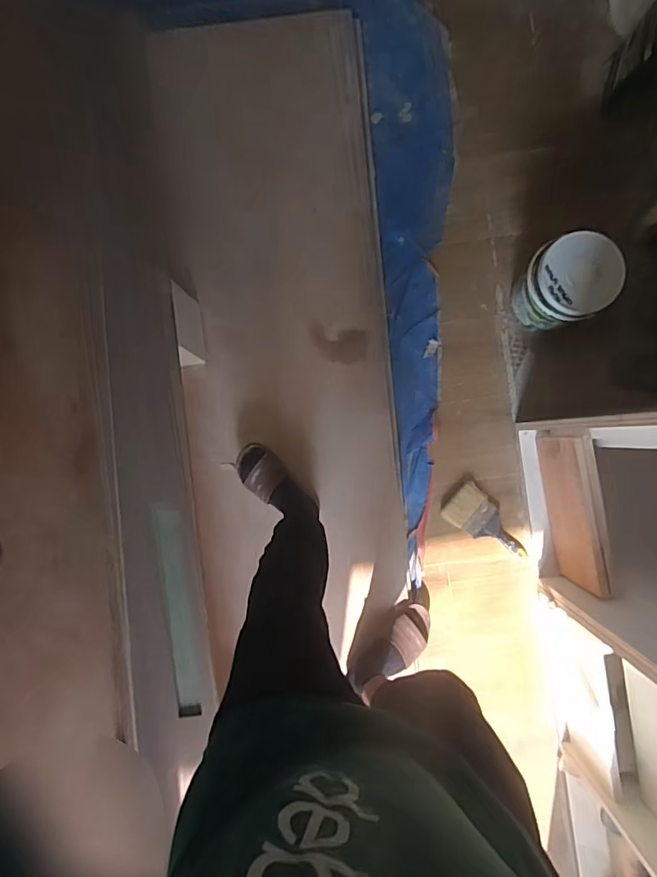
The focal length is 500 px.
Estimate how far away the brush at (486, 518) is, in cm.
124.8
